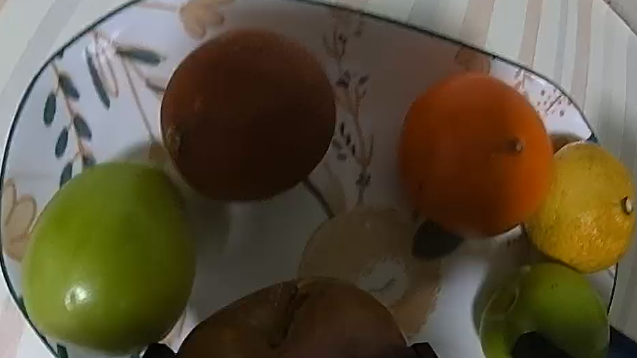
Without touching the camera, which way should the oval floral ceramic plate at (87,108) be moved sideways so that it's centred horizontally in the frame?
right
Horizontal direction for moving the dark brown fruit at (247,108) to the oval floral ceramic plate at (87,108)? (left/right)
left
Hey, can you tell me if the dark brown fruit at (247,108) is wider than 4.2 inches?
No
